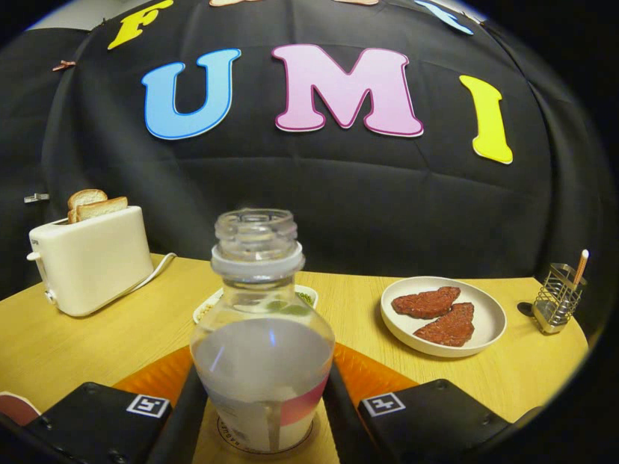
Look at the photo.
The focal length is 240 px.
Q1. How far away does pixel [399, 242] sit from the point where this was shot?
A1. 55.3 centimetres.

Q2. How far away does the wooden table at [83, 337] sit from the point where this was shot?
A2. 19.6 centimetres.

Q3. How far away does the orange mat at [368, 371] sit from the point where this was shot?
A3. 10.3 centimetres.

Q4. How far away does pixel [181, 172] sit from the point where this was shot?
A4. 54.9 centimetres.

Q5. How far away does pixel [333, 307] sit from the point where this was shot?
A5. 33.7 centimetres.

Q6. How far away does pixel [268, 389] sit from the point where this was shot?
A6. 7.3 centimetres.

